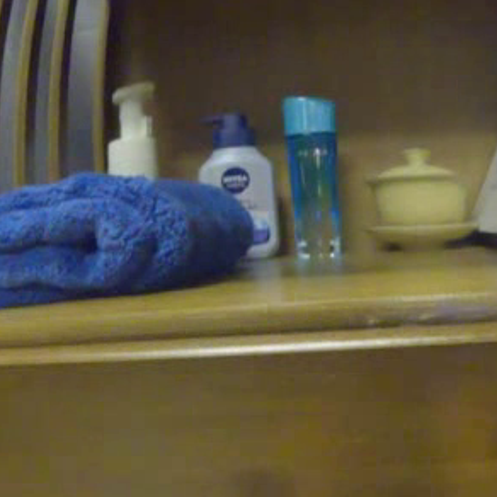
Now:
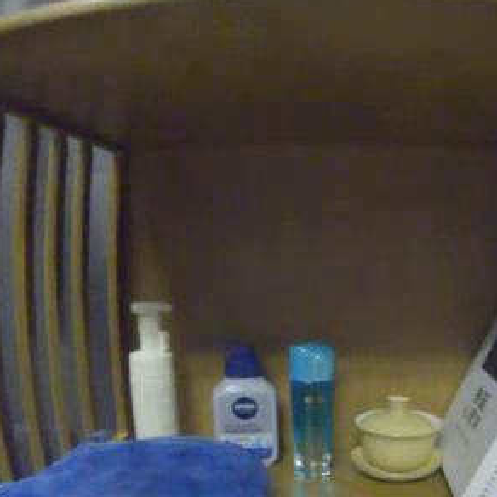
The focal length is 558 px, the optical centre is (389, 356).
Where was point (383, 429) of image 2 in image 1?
[398, 174]
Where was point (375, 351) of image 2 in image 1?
[390, 131]
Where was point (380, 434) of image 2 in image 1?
[394, 179]
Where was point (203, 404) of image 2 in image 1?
hidden
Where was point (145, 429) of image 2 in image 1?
hidden
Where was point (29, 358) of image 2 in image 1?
out of view
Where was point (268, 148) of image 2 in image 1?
out of view
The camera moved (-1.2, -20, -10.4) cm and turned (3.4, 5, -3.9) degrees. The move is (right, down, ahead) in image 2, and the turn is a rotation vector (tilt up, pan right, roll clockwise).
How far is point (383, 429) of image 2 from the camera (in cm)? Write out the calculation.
Match in image 1: (398, 174)
Lens distortion: too large to triangulate
Depth: about 49.9 cm
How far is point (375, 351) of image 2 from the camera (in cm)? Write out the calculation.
Match in image 1: (390, 131)
Lens distortion: too large to triangulate
Depth: about 60.0 cm
